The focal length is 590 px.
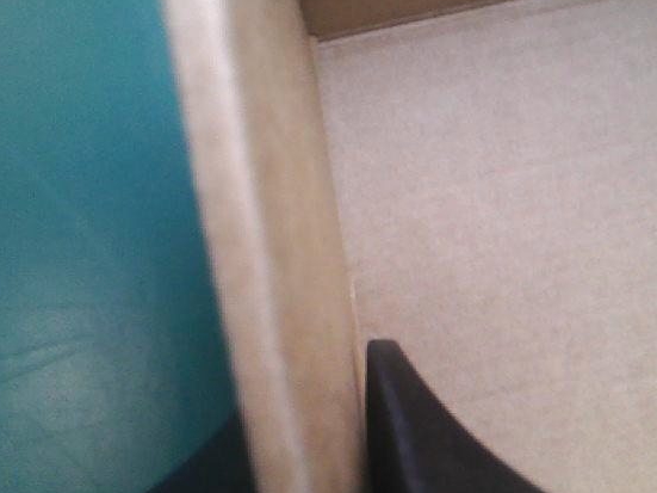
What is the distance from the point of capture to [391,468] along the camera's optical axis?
84 mm

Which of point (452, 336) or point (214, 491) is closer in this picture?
point (214, 491)

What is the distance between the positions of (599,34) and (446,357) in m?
0.097

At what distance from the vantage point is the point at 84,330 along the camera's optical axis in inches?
6.52

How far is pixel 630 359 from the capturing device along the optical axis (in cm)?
16.5

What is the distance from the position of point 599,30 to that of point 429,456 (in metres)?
0.132

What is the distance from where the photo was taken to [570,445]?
168 mm

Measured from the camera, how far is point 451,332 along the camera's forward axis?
16.5 cm

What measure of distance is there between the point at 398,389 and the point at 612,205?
0.328 feet

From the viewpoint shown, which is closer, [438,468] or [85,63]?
[438,468]

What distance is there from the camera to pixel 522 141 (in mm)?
160

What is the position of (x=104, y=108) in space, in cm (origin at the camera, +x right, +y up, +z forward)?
(-6.0, 3.7, 15.8)

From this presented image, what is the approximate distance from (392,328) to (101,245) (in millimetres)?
83

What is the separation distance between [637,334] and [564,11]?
0.091 m

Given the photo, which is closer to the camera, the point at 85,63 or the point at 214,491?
the point at 214,491

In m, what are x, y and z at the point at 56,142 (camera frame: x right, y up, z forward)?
(-0.073, 0.028, 0.160)

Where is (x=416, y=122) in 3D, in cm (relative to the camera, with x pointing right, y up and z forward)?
(2.4, 3.4, 16.0)

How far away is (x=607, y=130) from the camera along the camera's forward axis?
15.9 cm

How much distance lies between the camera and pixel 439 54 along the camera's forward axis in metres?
0.159

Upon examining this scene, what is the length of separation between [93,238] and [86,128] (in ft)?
0.097

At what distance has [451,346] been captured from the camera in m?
0.165
